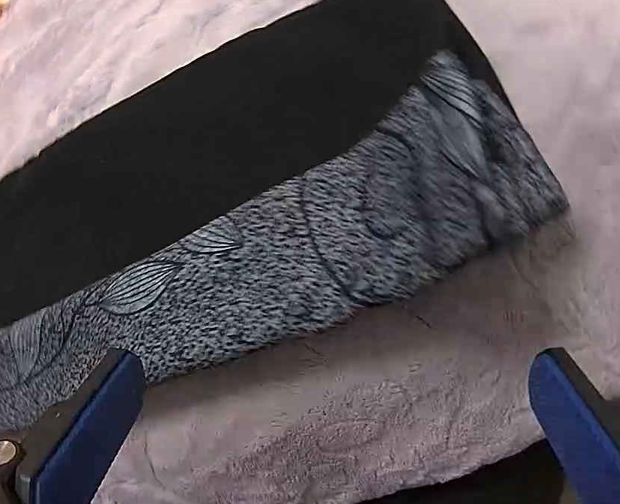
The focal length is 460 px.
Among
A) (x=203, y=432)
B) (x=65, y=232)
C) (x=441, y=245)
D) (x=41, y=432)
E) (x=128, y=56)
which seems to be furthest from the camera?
(x=128, y=56)

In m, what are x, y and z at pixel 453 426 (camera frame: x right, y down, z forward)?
(0.050, 0.063, 0.152)

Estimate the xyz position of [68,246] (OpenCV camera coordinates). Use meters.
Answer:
(-0.128, -0.001, 0.222)

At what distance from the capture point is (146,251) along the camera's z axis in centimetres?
19.5

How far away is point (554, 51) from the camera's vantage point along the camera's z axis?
0.525 ft

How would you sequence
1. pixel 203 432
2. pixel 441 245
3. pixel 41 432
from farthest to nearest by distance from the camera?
pixel 203 432 → pixel 441 245 → pixel 41 432

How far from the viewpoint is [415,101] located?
0.159 metres

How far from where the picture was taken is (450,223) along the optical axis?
148 millimetres

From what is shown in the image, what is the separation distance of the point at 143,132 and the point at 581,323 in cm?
21.9

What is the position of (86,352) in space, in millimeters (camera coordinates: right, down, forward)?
(-103, 47, 193)

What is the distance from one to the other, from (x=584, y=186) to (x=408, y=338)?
0.275 ft

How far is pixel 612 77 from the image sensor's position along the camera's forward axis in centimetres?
14.7

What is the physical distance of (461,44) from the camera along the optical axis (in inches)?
6.23

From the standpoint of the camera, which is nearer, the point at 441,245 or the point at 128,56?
the point at 441,245

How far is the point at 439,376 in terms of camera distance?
154mm

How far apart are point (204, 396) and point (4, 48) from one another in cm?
63.1

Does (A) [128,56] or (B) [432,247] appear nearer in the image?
(B) [432,247]

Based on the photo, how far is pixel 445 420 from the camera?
15.2 centimetres

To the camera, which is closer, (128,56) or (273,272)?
(273,272)

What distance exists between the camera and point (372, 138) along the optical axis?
0.165 metres

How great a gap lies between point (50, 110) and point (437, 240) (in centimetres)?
35.6

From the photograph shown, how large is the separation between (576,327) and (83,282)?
8.41 inches

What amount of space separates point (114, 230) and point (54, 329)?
0.060m
